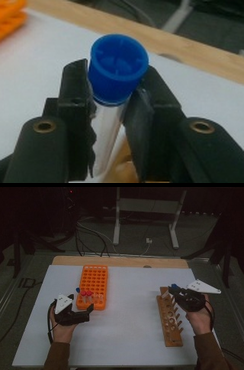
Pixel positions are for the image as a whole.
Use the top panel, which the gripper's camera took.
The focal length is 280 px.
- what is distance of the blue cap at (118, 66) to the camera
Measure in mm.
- 86 mm.
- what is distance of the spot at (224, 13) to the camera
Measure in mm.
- 1822 mm.
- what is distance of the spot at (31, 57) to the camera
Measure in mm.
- 383 mm.
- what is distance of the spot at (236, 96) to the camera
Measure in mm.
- 381 mm.
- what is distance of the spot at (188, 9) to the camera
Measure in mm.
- 1752 mm.
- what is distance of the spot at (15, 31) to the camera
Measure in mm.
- 423 mm.
